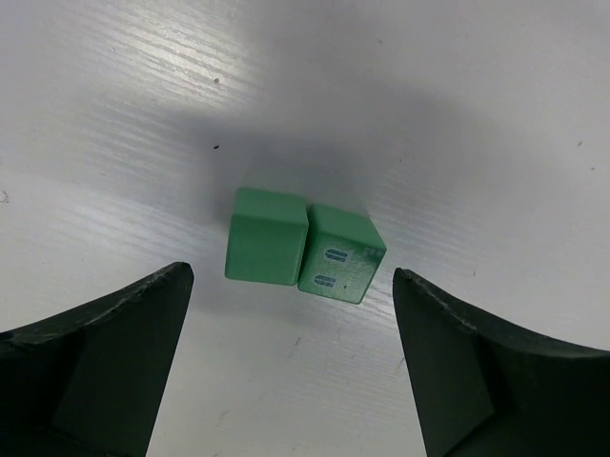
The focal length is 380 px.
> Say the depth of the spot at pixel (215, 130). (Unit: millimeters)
Somewhere near 153 millimeters.
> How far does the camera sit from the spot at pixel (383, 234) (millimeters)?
180 millimeters or so.
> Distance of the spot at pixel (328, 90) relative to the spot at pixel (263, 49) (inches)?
About 1.2 inches.
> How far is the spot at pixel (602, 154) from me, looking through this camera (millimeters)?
Close to 172 millimeters.
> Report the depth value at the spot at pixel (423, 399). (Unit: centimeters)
Around 11.0 centimeters.
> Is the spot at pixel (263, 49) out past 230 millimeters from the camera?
No
